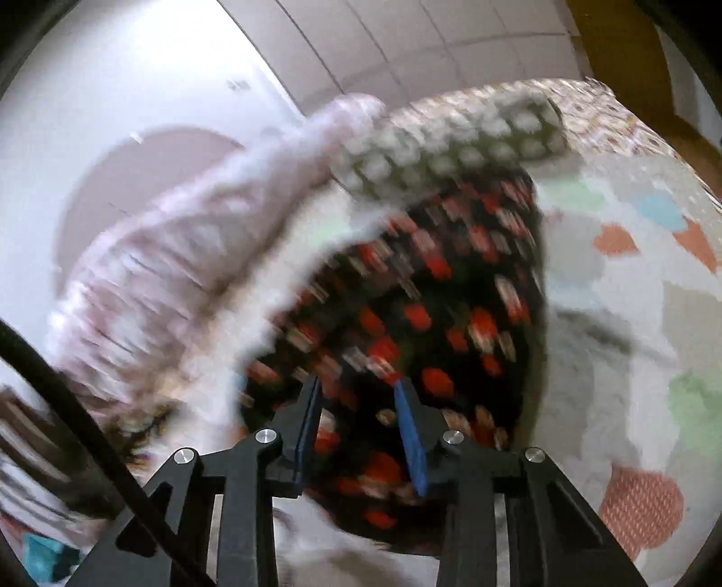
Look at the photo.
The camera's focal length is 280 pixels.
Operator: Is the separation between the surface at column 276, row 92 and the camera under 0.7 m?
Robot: No.
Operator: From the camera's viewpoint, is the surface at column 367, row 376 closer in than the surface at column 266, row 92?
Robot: Yes.
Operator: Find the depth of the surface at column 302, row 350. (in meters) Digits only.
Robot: 0.208
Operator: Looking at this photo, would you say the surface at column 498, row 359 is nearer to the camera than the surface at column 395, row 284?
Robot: Yes.
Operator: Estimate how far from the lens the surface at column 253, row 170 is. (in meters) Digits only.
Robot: 0.540
